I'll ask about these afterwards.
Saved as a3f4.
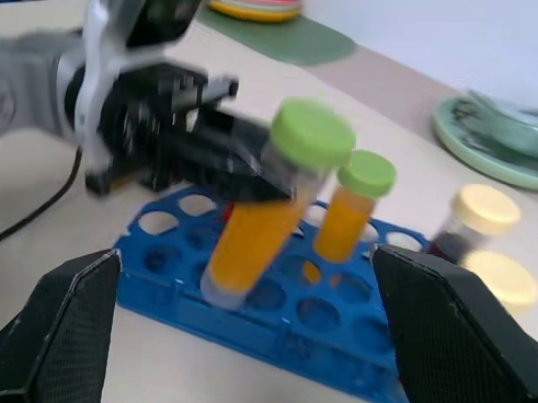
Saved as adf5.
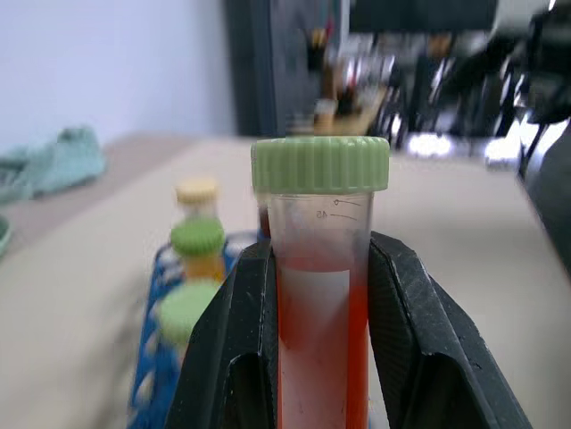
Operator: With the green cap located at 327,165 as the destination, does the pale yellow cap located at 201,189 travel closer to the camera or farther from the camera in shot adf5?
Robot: closer
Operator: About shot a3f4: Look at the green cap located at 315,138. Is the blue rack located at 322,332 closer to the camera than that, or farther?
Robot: farther
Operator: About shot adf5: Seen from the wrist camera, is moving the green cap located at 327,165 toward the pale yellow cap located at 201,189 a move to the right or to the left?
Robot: left
